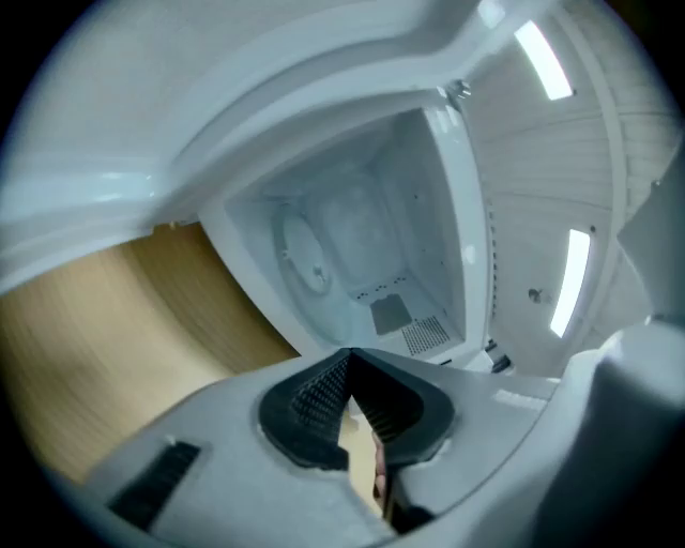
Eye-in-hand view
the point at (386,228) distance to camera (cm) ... 34.6
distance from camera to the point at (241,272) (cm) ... 12.5
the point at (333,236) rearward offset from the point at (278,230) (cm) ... 16.2
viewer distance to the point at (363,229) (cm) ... 34.8
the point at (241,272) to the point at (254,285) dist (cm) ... 1.6
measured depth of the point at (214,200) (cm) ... 9.8
